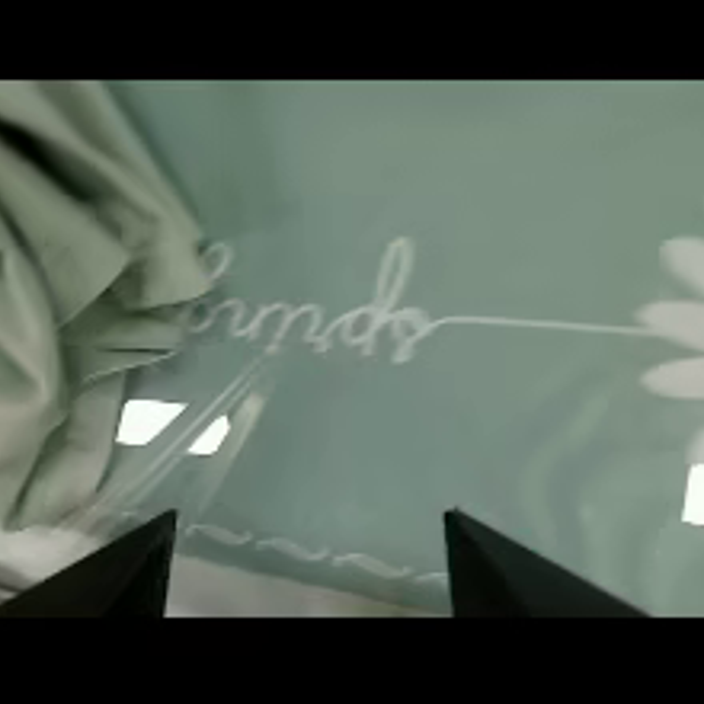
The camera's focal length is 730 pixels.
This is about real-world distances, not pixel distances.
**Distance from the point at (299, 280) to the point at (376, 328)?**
~1.2 in

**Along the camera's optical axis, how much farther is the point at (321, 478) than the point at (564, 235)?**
~2.6 in

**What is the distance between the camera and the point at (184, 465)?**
~12.2 in

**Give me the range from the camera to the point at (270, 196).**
~9.7 in

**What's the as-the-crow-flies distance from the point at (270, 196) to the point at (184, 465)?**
~5.0 in

